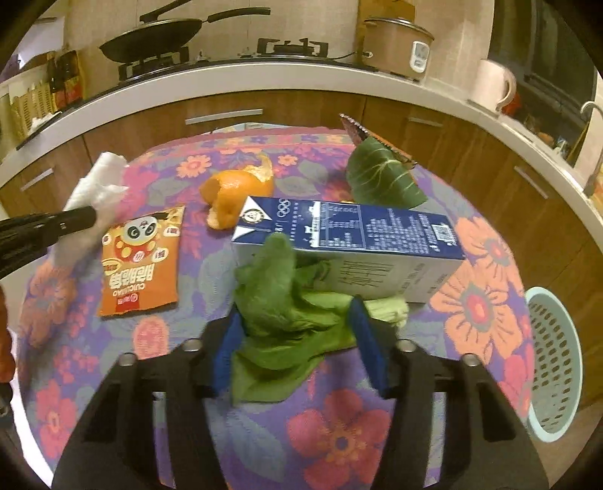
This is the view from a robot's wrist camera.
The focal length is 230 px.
Depth reading at the surface at [495, 278] (cm)? No need to be exact. Use a full sentence.
Answer:
The camera sees the surface at [495, 278] at a depth of 17 cm.
How far does the surface at [296, 111] lie from the point of view of this shot (cm)? No need to be exact. Use a full sentence.
Answer:
The depth at the surface at [296, 111] is 40 cm.
How far would I have to move to get from the surface at [290, 214] to the surface at [169, 236] in a straight line (cm)? No need to be exact. Use a full sentence.
Answer:
The distance separating the surface at [290, 214] and the surface at [169, 236] is roughly 11 cm.
Tell me the distance from the viewpoint to the surface at [169, 236]. Report lengths in cm. No need to be exact. Use a full sentence.
Answer:
The z-distance from the camera to the surface at [169, 236] is 17 cm.
